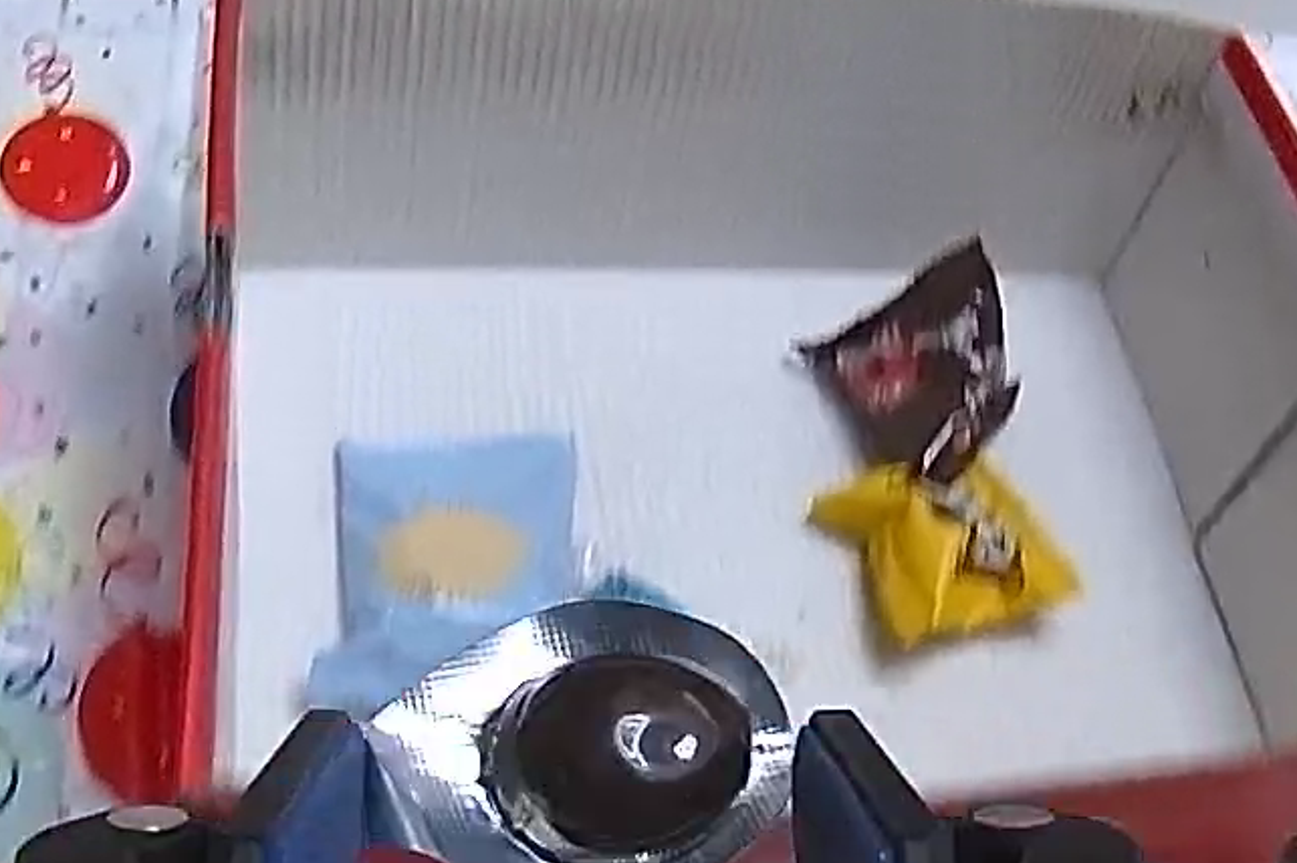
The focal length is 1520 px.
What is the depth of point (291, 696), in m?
0.348
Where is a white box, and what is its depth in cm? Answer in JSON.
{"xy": [511, 194], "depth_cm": 41.9}
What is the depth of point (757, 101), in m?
0.404
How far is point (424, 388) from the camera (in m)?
0.409
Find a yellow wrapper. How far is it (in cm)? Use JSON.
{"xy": [959, 557], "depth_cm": 37.5}
